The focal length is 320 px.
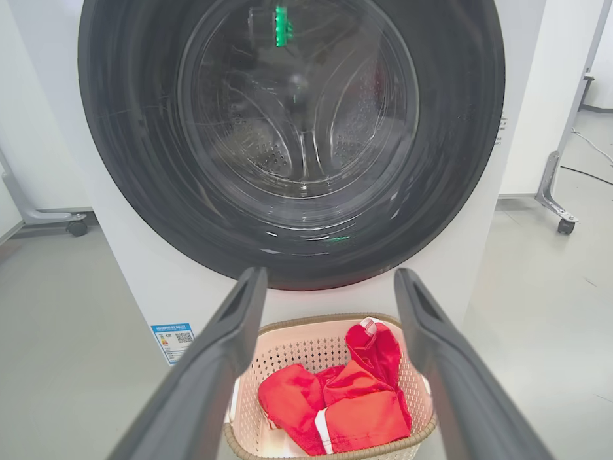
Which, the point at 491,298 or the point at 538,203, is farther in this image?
the point at 538,203

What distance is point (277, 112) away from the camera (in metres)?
0.43

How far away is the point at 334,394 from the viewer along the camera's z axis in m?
0.45

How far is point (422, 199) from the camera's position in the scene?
0.41 metres

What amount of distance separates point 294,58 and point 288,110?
6.5 cm

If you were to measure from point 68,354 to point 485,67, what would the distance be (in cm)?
88.5

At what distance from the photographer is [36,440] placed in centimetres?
54.3

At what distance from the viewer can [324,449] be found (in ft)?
1.39

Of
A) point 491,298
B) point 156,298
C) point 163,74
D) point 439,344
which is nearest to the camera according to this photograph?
point 439,344

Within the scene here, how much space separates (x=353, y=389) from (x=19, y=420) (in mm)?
586

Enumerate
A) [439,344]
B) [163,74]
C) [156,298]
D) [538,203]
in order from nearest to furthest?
[439,344]
[163,74]
[156,298]
[538,203]

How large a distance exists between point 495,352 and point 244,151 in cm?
59.9

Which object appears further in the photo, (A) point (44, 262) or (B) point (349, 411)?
(A) point (44, 262)

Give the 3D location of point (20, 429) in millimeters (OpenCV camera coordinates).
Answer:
(-481, 336, 561)

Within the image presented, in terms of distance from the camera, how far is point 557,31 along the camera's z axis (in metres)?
0.79

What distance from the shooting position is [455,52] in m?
0.33

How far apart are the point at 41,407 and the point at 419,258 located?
2.329 ft

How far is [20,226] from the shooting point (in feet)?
3.53

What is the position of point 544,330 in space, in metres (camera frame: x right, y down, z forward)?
(0.512, 0.219, 0.645)

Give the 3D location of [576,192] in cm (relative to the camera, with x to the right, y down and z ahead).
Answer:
(112.2, -15.4, 122.1)

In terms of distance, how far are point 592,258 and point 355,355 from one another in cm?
83.1

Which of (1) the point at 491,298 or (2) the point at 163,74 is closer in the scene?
(2) the point at 163,74

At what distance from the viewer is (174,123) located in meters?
0.40
